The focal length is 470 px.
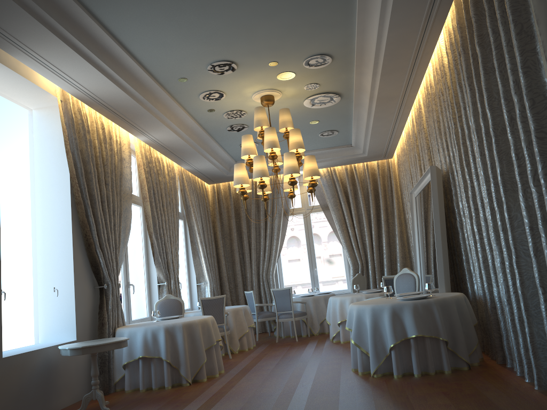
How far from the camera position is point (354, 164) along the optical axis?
12.5 m

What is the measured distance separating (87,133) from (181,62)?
1.83m

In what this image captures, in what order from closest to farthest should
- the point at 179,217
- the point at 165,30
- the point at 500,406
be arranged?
the point at 500,406, the point at 165,30, the point at 179,217

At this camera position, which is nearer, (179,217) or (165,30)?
(165,30)

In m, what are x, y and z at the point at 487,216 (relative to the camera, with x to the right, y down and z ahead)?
(2.43, 0.13, 5.38)

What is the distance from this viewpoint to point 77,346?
5284 millimetres

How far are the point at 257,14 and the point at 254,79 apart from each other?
5.75ft

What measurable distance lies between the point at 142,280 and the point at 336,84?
5.14m

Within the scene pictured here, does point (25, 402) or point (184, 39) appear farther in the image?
point (184, 39)

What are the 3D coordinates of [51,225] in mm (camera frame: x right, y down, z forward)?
(-3067, 276, 6529)

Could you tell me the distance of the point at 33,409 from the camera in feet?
17.2

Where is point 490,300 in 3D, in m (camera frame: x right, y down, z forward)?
(2.57, 1.14, 5.61)

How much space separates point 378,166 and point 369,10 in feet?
23.1

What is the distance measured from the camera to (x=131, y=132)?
8.21m

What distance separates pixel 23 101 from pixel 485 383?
6.68 meters

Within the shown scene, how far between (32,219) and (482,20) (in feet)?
20.1

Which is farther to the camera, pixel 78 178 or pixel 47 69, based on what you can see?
pixel 78 178

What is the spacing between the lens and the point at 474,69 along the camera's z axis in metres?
5.10

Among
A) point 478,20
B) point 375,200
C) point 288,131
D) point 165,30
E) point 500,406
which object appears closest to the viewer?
point 500,406

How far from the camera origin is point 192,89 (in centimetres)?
738

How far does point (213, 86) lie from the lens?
7.35m

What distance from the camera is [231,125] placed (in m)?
9.23

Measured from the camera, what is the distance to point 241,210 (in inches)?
500
